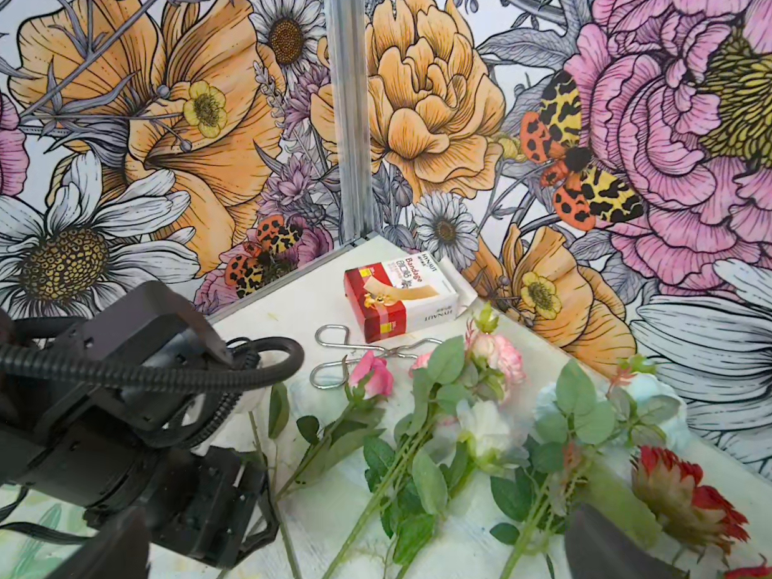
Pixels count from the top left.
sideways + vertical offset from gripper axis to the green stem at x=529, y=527 right: 150 mm; down: 250 mm
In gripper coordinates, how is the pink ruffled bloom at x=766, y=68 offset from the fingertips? right: 295 mm; up: 83 mm; forward: 276 mm
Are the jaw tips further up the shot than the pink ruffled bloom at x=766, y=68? no
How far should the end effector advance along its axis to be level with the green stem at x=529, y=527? 175 mm
